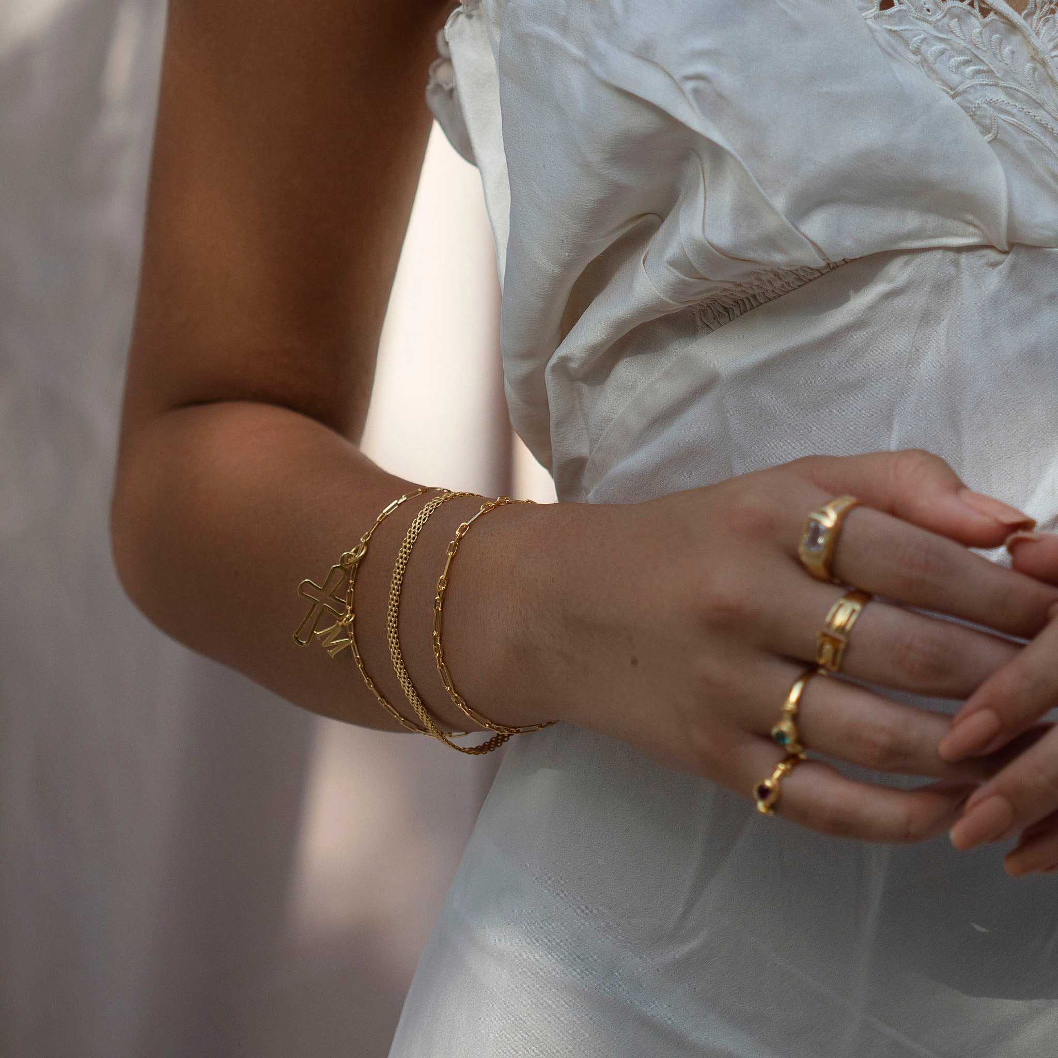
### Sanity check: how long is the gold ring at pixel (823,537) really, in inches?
0.7 inches

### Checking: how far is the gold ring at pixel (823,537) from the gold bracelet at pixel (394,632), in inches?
5.7 inches

